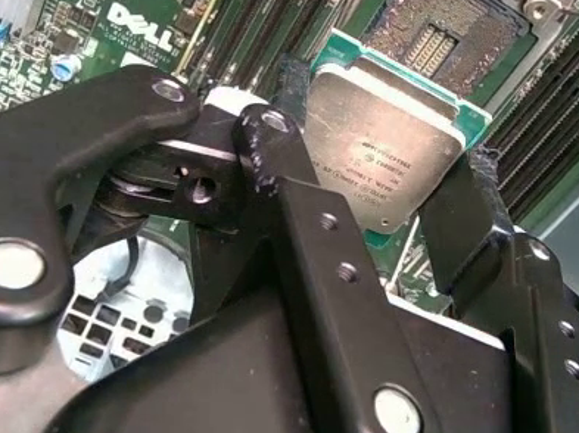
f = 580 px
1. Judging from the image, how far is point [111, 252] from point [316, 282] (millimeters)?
256 millimeters
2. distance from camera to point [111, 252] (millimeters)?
313 millimeters
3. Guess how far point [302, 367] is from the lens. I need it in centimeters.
7.1 centimeters
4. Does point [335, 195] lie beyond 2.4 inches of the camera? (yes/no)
yes
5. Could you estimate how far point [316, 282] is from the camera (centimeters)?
7.5 centimeters
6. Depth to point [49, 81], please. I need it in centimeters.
24.2 centimeters
